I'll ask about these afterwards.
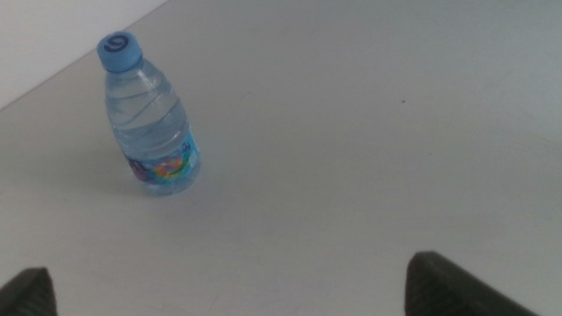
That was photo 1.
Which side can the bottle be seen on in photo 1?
Left.
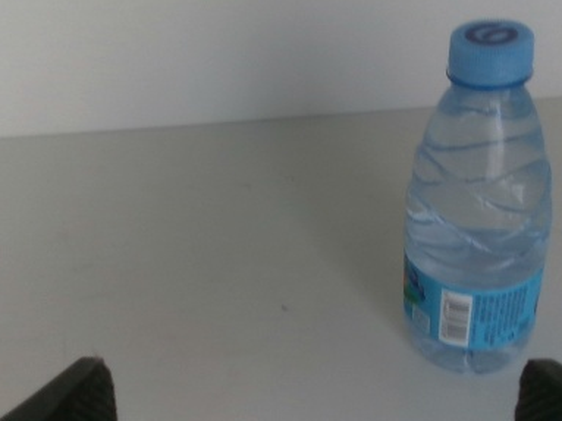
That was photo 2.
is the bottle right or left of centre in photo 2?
Right.
